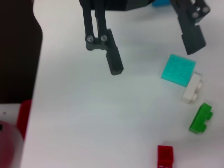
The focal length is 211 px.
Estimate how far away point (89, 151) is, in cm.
24.0
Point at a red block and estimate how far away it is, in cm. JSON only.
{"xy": [164, 155], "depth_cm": 22.7}
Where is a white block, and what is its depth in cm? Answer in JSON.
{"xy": [192, 89], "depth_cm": 24.4}
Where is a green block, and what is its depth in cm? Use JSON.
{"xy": [200, 118], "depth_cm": 22.9}
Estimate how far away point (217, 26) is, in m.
0.281
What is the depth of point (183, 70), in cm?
25.5
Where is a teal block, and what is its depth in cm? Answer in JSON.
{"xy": [178, 70], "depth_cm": 25.6}
